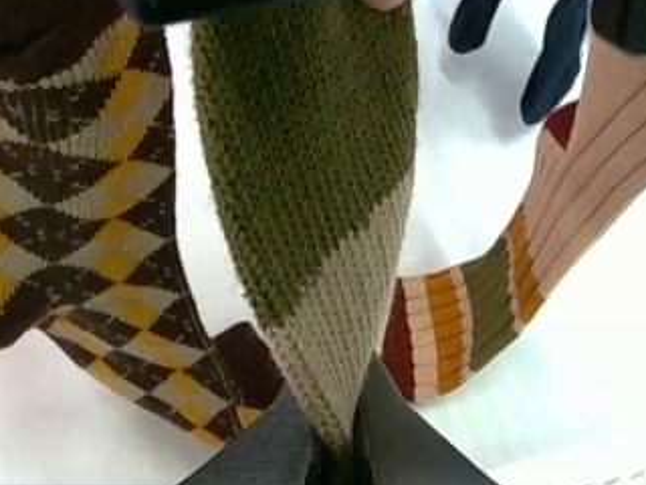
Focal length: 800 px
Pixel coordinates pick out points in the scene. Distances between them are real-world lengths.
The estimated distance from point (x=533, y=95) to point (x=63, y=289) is 33 cm.
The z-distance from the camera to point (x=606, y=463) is 28 cm.
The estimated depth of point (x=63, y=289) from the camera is 23 cm.
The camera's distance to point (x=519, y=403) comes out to 38 cm.
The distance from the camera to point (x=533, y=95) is 47 cm.
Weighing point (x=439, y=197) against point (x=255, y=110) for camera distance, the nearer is point (x=255, y=110).
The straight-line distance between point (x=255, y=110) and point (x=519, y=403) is 32 cm.
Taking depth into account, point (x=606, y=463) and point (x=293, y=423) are 21 cm apart.
